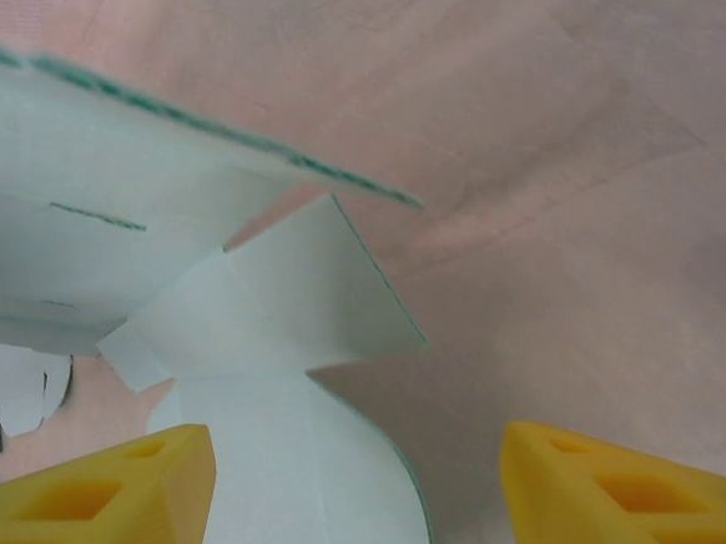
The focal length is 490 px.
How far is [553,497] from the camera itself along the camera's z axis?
0.236 ft

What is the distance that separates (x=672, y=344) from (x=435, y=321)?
0.218 feet

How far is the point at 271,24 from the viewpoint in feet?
0.69

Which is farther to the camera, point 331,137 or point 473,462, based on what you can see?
point 331,137

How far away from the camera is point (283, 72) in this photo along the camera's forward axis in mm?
206

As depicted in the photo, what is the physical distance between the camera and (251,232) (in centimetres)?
21.9

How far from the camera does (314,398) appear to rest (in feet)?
0.64

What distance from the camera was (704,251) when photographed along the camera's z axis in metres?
0.12

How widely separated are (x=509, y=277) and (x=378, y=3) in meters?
0.11

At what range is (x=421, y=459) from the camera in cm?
16.7

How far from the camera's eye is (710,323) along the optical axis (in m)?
0.12

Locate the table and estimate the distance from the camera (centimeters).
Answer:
[553, 112], 14.2 centimeters

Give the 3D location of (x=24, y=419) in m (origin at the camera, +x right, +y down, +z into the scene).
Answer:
(-0.255, 0.112, 0.360)

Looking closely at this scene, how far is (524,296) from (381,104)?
8.5 cm

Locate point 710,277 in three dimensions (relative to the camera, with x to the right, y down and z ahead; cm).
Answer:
(8.4, 0.1, 12.1)

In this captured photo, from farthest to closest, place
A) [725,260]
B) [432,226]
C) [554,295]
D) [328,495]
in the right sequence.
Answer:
[328,495] > [432,226] > [554,295] > [725,260]

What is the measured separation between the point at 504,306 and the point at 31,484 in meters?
0.12

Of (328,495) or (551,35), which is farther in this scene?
(328,495)
